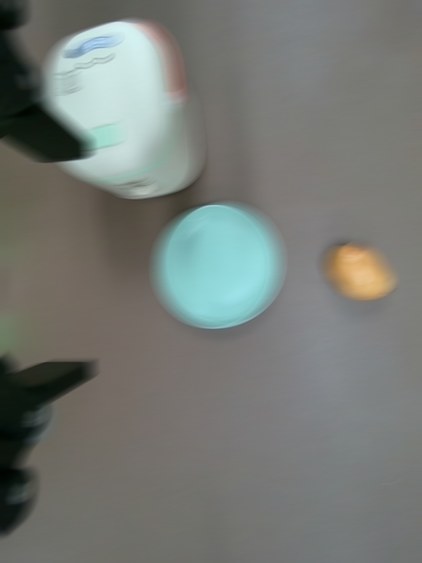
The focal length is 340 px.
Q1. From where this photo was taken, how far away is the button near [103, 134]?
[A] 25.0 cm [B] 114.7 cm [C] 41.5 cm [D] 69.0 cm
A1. [C]

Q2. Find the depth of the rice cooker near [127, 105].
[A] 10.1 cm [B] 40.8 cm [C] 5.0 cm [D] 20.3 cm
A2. [B]

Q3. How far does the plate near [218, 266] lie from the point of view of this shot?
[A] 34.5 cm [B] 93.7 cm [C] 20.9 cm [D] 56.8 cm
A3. [D]

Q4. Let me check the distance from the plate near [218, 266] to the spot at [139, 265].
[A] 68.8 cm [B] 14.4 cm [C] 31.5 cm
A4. [B]

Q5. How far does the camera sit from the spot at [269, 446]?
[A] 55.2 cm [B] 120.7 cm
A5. [A]

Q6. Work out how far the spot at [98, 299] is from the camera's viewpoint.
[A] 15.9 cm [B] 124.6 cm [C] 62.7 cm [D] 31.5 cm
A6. [C]

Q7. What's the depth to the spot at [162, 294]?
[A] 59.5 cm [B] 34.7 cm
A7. [A]

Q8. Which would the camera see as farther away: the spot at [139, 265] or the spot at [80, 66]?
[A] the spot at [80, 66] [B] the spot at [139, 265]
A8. [B]

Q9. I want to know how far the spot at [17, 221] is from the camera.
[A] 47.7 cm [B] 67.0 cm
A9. [B]

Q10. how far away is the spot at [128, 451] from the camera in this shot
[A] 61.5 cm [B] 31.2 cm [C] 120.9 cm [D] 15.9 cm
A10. [A]

